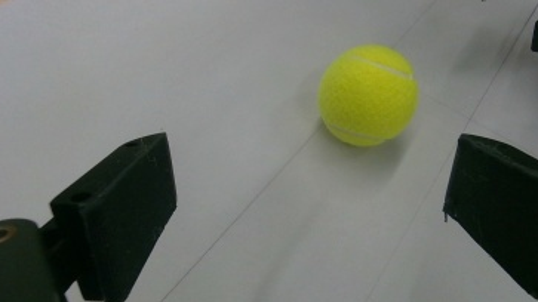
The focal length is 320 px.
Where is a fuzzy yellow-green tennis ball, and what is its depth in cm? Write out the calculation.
Location: (368, 91)
Opposite edges: (368, 45), (368, 145)
Span in the image = 145 - 45 = 100 px
True span ≈ 6.4 cm
Depth = focal length · true span / span in the image = 320 · 6.4 / 100 = 20.5 cm
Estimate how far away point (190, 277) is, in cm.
18.2
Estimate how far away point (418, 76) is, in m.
0.290
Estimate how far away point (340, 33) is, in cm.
31.0
